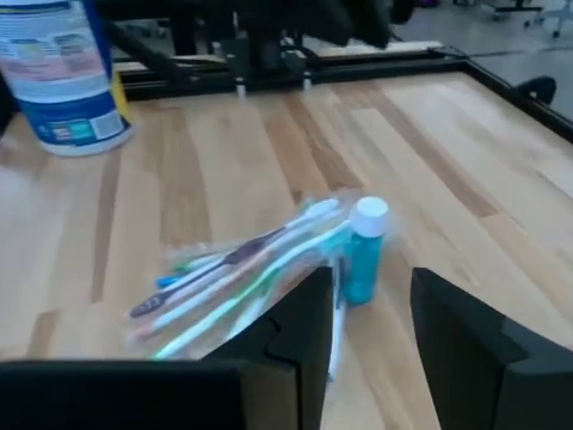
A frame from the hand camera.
So if I just push forward from here, do I pass within 3.9 centimetres of the small teal bottle located at (365, 250)? (yes/no)
No
Tell me whether the jaws would still fall short of the small teal bottle located at (365, 250) once pushed 30 centimetres along their axis. (yes/no)
No
